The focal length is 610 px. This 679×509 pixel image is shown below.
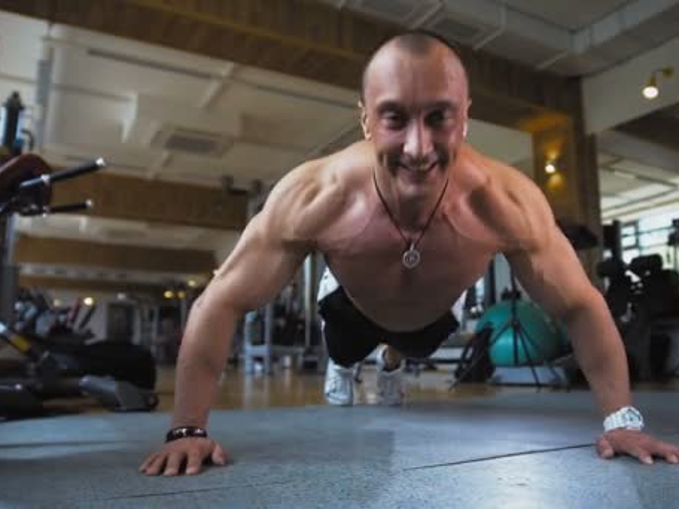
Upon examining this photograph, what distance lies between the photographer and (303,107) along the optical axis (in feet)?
21.5

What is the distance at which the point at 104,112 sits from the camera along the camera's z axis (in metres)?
6.73

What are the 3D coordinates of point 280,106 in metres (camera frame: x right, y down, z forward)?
(-0.62, -1.57, 6.53)

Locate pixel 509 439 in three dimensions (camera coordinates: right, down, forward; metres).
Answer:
(0.42, 0.46, 1.50)

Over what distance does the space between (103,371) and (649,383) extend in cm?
341

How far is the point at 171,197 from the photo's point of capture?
9.04 metres

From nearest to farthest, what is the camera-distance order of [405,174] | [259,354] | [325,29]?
[405,174] → [325,29] → [259,354]

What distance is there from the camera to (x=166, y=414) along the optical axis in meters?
2.29

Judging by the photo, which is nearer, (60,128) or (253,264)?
(253,264)

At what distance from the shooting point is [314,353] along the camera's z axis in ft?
23.2

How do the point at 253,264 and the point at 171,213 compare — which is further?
the point at 171,213

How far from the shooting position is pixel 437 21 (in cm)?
480

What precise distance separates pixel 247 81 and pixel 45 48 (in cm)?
173

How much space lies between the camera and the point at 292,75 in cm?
501

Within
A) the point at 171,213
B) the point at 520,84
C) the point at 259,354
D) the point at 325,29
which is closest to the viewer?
the point at 325,29

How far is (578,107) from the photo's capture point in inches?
229

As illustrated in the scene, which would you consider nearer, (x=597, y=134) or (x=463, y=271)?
(x=463, y=271)

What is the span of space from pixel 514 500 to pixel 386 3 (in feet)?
14.4

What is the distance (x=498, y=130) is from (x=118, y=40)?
3991mm

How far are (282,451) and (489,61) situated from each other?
15.6 feet

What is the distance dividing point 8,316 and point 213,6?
2360 millimetres

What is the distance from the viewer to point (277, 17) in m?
4.45

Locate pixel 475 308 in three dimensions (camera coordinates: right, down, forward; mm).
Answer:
(1466, 584, 6496)
